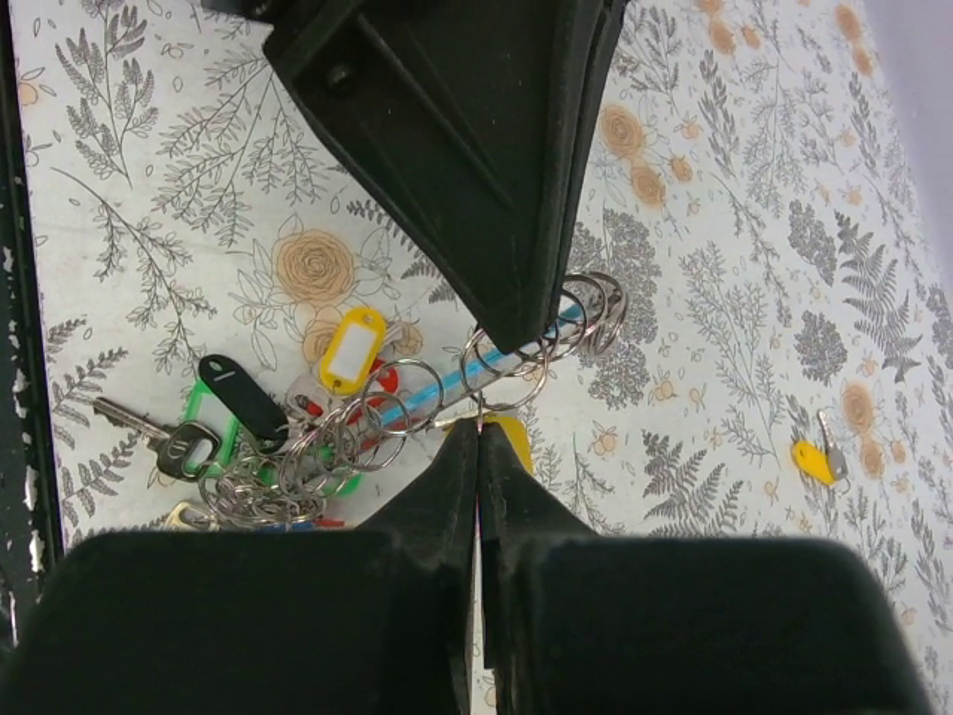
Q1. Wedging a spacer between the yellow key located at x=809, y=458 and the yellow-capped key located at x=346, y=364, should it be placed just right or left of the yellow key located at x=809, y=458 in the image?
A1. left

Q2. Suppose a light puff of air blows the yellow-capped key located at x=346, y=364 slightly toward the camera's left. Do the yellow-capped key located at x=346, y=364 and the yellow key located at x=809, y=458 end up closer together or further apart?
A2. further apart

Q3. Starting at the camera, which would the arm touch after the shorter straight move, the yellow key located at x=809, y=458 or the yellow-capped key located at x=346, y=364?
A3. the yellow-capped key

